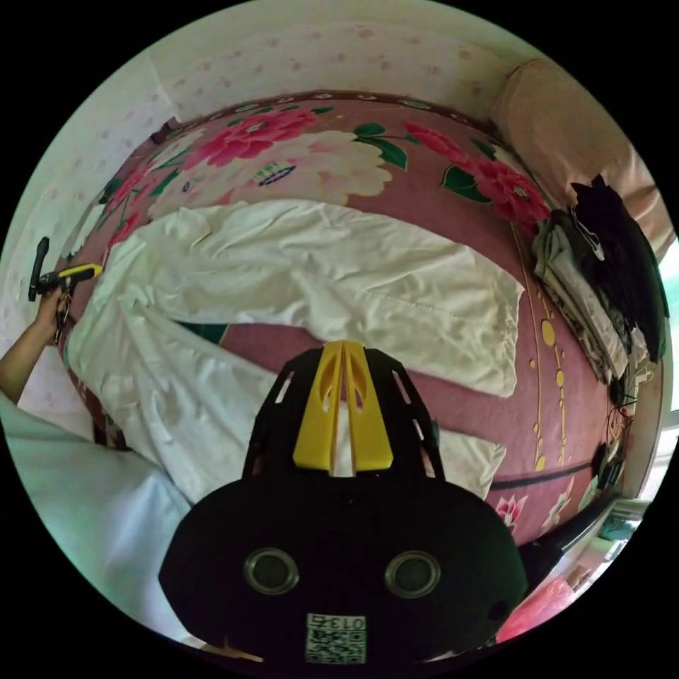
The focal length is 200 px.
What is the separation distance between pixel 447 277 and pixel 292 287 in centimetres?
25.7

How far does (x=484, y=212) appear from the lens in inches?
14.29

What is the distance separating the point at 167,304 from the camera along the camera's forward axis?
0.293m

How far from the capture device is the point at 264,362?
0.281 meters

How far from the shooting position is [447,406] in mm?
268

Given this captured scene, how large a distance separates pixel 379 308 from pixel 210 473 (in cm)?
38.2

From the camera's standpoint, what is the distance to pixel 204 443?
0.253 m

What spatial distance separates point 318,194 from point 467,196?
0.392 meters

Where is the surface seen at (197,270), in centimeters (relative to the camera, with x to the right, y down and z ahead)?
(-27.5, -14.6, 30.6)

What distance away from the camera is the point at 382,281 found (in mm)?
298

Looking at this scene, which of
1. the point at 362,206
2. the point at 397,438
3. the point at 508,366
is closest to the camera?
the point at 397,438

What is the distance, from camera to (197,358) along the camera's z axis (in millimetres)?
272

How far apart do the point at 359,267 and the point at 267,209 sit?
22.8 cm

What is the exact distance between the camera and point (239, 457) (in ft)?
0.822

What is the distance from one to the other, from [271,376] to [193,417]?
16.1 centimetres

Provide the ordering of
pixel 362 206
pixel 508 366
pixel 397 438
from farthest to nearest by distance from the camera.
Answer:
pixel 362 206 > pixel 508 366 > pixel 397 438

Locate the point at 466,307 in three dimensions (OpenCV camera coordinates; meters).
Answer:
(0.207, -0.066, 0.290)

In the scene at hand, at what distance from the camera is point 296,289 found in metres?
0.294

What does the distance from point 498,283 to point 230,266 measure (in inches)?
19.58

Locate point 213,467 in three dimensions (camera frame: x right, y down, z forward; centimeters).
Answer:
(-20.7, 19.4, 24.7)

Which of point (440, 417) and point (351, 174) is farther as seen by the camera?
point (351, 174)

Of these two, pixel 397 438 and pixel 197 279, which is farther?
pixel 197 279

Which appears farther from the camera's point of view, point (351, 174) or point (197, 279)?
point (351, 174)
